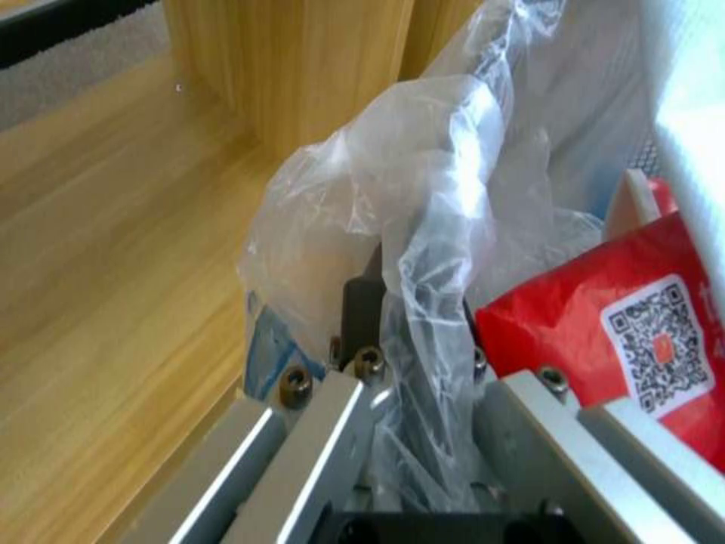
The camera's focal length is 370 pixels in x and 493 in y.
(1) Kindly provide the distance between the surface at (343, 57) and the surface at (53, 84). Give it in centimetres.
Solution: about 55.5 centimeters
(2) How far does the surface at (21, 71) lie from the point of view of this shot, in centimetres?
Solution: about 59.5 centimeters
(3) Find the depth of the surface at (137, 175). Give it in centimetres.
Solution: about 46.1 centimeters
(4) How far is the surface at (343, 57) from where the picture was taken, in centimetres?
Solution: about 34.9 centimeters
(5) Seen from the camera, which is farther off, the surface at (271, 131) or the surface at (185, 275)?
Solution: the surface at (271, 131)
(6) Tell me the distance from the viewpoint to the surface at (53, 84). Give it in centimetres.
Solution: about 59.6 centimeters
